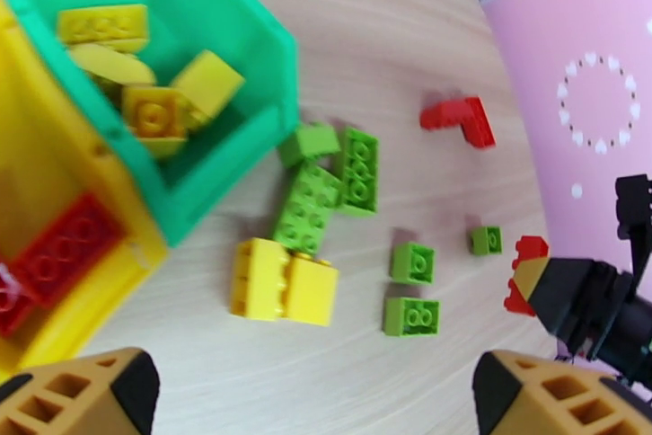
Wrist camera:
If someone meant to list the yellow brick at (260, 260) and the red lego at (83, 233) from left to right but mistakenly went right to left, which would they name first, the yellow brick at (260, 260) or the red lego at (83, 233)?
the yellow brick
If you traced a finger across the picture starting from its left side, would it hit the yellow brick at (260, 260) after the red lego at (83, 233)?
yes
